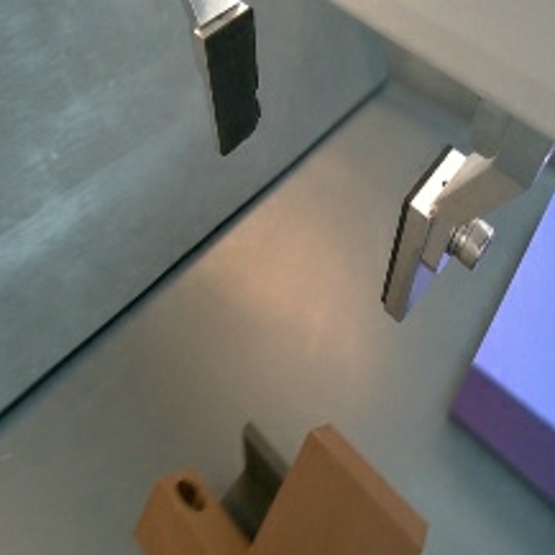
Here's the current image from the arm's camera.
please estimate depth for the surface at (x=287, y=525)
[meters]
It's 0.183 meters away.
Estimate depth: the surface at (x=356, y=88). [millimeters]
I'd estimate 503 millimeters.
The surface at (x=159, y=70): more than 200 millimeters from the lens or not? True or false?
true
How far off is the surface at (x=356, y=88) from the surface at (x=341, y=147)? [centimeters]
Close to 7.9 centimeters.
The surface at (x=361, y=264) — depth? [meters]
Close to 0.371 meters.
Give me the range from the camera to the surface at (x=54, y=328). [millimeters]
Roughly 303 millimeters from the viewpoint.
